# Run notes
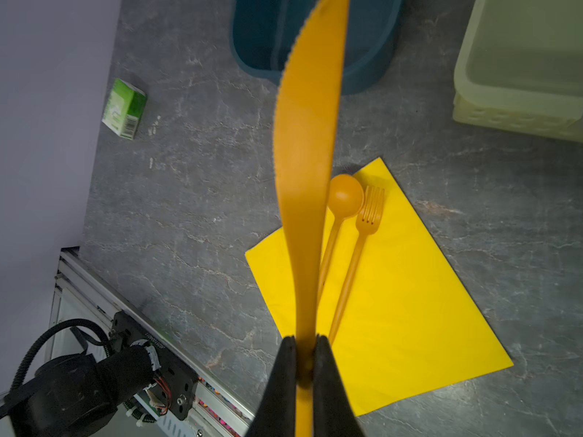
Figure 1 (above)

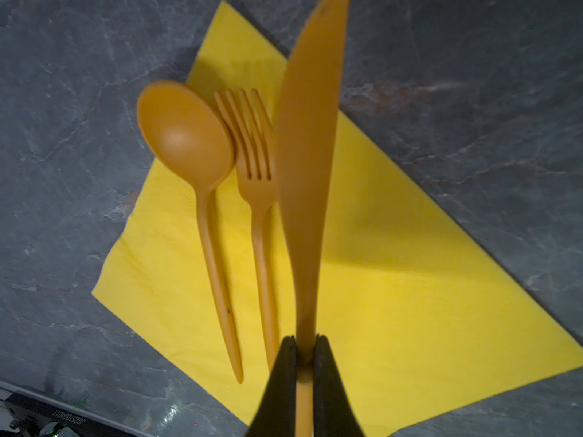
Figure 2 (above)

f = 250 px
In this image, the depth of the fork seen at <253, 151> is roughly 106 millimetres.
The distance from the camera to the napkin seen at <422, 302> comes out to 115 millimetres.
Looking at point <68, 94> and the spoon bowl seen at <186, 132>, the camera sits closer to the spoon bowl seen at <186, 132>.
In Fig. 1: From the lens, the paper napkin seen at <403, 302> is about 237 millimetres away.
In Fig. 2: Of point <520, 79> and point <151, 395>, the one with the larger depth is point <151, 395>.
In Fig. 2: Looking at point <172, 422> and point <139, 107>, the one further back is point <172, 422>.
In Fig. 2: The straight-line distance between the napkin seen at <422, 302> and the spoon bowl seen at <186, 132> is 128 millimetres.
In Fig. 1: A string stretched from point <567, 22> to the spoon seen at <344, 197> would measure 212 millimetres.
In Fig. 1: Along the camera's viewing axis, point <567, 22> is 173 millimetres out.
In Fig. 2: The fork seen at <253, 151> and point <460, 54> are 82 millimetres apart.
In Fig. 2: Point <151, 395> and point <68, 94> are 232 millimetres apart.
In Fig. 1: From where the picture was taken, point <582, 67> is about 171 millimetres away.
